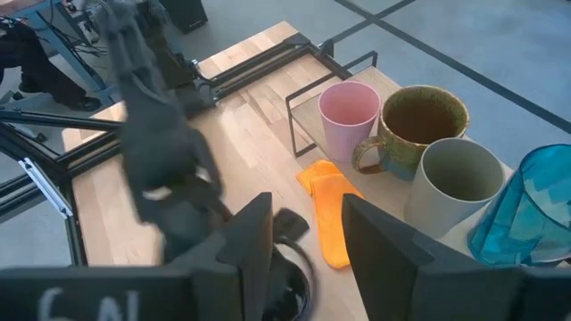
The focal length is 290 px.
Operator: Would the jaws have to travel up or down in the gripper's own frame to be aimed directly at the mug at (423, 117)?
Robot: Down
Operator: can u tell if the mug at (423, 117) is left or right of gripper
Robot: Right
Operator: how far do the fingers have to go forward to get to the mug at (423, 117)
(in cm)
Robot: Around 30.7 cm
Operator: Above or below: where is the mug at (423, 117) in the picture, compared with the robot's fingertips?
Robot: Above
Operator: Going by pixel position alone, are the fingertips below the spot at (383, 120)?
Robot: Yes
